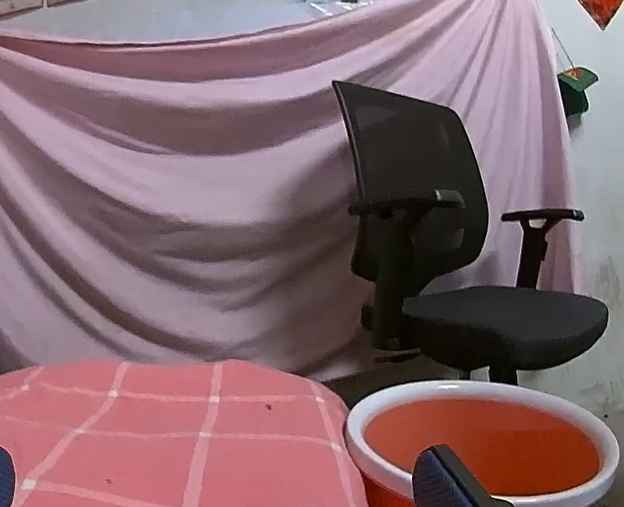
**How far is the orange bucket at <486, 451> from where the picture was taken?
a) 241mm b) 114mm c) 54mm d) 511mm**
d)

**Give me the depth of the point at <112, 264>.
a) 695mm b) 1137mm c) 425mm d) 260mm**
b)

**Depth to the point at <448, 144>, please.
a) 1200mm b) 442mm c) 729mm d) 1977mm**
a)

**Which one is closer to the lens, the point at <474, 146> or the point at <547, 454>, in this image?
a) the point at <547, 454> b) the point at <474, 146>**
a)

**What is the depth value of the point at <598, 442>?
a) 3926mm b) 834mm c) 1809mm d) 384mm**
d)

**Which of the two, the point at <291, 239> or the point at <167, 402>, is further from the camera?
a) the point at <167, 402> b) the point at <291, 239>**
b)

